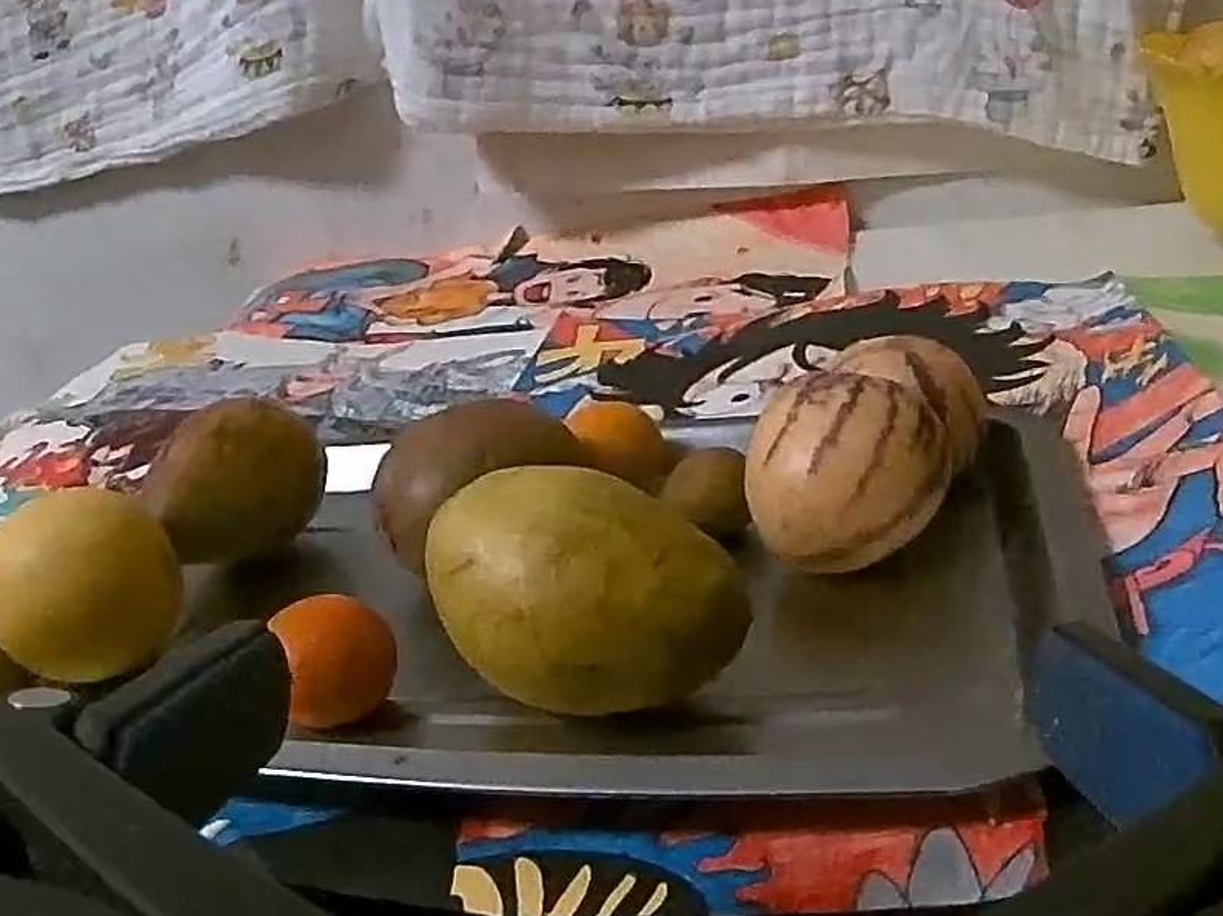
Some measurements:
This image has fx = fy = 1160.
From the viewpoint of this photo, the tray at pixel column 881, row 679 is 0.253 m away.
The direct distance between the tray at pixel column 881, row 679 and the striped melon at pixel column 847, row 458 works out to 0.057 m.
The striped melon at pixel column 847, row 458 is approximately 0.053 m in width.
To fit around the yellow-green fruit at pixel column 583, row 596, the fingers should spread 0.068 m.
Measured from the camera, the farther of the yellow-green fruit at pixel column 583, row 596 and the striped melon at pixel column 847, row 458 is the striped melon.
